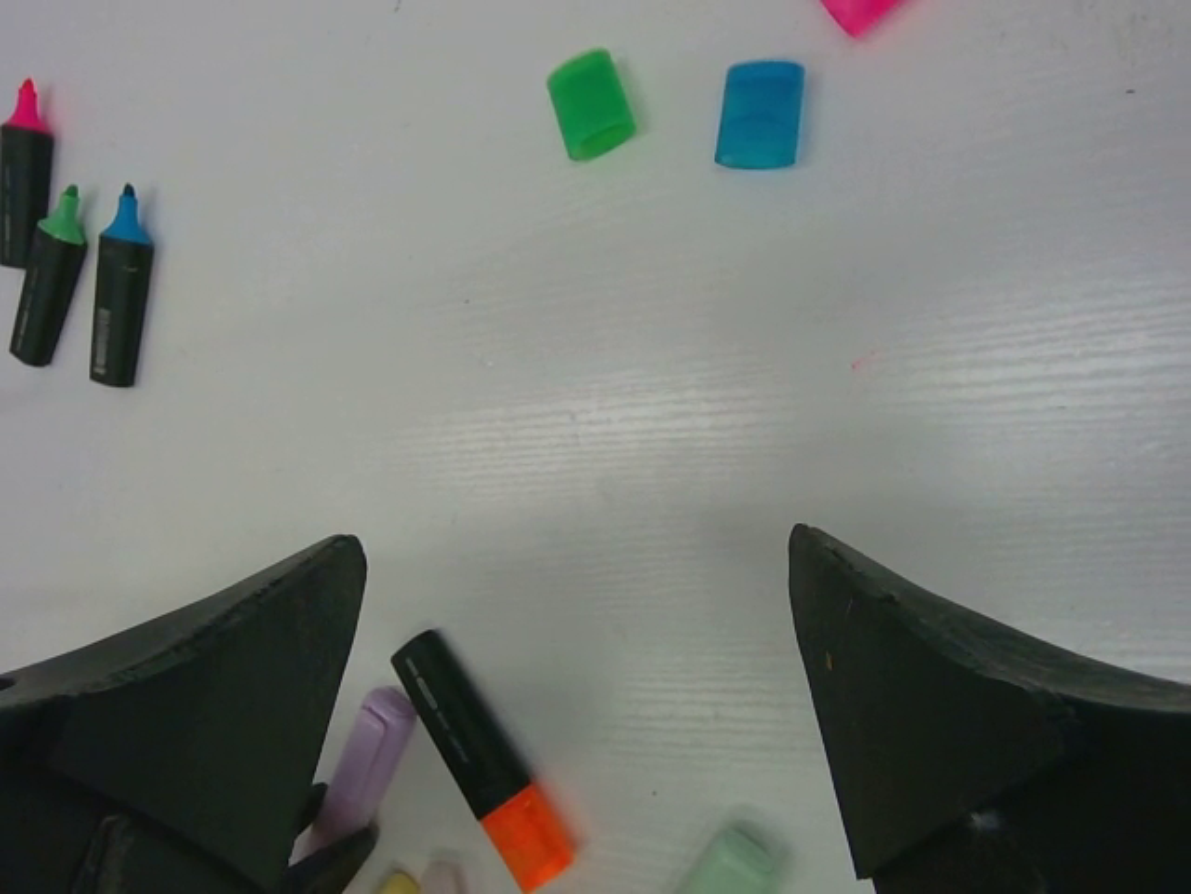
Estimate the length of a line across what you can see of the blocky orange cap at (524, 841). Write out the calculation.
Physical span ≈ 2.4 cm
Edges: (503, 856), (559, 819)
Span in the image = √((559 − 503)² + (856 − 819)²) = 67 px
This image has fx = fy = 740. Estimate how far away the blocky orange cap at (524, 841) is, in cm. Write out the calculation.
Depth = focal length × physical span / span in the image = 740 × 2.4 / 67 = 26.5 cm
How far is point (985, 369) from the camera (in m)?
0.225
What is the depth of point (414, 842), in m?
0.311
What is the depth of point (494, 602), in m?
0.294
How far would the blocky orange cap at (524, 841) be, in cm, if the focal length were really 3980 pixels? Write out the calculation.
Depth = focal length × physical span / span in the image = 3980 × 2.4 / 67 = 142.6 cm
